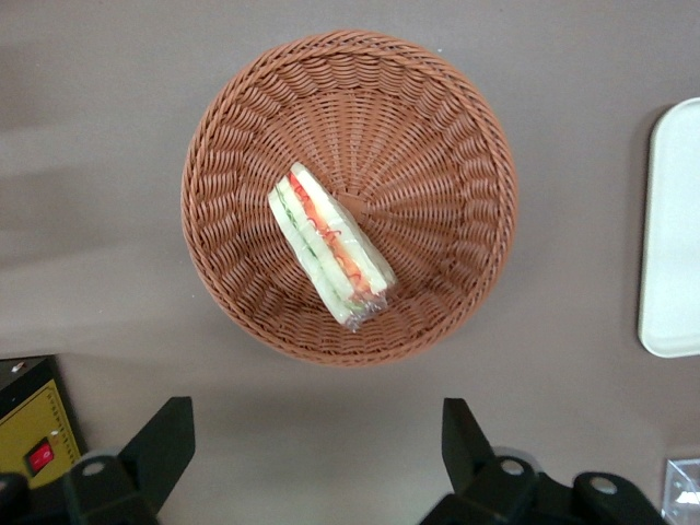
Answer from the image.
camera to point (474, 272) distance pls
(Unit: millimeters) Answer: Depth: 393 millimeters.
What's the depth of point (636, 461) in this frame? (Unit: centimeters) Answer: It's 51 centimeters away.
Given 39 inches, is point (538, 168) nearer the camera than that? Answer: Yes.
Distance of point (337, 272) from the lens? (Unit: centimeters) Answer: Roughly 32 centimeters from the viewpoint.
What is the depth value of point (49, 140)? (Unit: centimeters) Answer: Somewhere near 40 centimeters.
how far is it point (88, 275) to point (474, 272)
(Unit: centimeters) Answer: Estimated: 39 centimeters.
